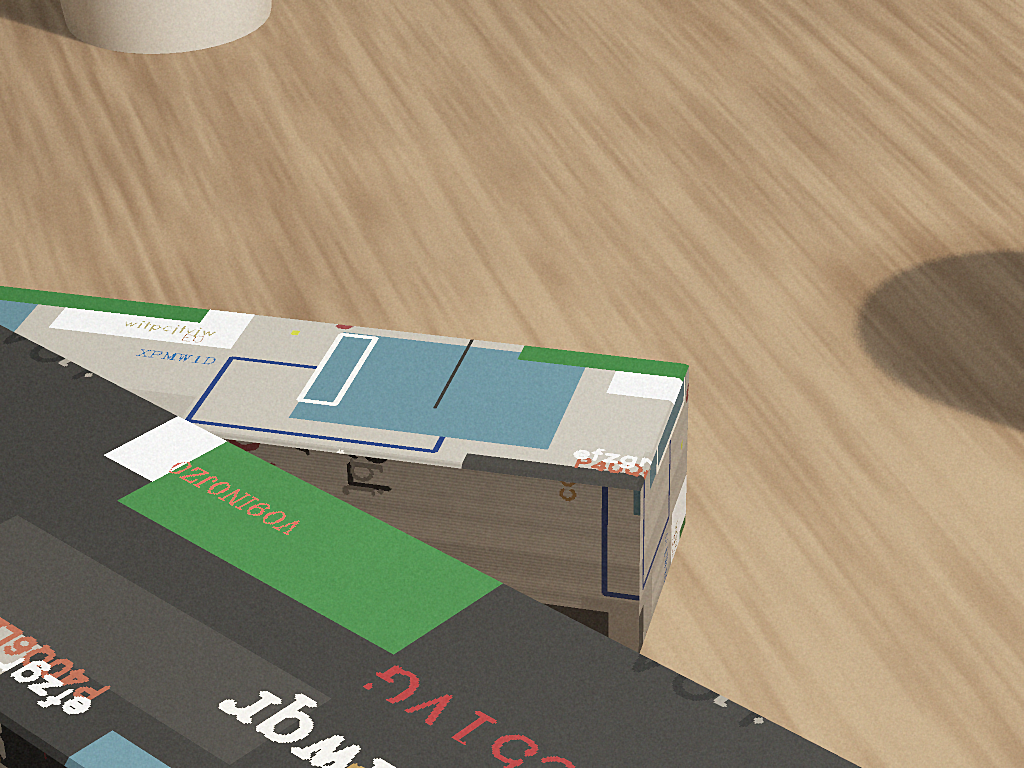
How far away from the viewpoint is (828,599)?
46.6cm

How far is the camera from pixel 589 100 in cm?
66.7

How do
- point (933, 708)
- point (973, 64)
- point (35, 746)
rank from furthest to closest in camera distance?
point (973, 64) > point (933, 708) > point (35, 746)

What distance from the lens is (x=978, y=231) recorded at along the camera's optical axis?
0.596 m

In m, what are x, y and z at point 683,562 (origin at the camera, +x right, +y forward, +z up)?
(0.033, 0.477, -0.035)

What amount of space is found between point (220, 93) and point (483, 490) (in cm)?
26.6

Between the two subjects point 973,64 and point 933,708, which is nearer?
point 933,708

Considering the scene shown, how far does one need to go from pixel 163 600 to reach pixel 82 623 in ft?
0.036

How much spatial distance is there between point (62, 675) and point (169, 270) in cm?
28.9

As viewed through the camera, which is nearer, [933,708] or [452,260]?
[933,708]

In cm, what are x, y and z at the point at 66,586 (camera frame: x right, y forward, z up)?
(-5.9, 32.2, -2.7)

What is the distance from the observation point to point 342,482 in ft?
1.467

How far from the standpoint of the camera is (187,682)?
0.304 metres

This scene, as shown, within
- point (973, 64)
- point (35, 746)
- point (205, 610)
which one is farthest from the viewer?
point (973, 64)

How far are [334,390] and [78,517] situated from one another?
0.130 metres

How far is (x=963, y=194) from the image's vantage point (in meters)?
0.613

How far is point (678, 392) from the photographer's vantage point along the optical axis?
460 mm

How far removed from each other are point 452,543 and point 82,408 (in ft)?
0.344

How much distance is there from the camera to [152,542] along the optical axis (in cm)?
33.0

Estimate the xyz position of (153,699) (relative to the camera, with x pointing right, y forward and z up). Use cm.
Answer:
(-4.4, 30.1, -3.9)

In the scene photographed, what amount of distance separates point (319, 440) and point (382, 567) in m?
0.124

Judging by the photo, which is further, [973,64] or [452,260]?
[973,64]

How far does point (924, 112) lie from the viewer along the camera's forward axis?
65.6 centimetres
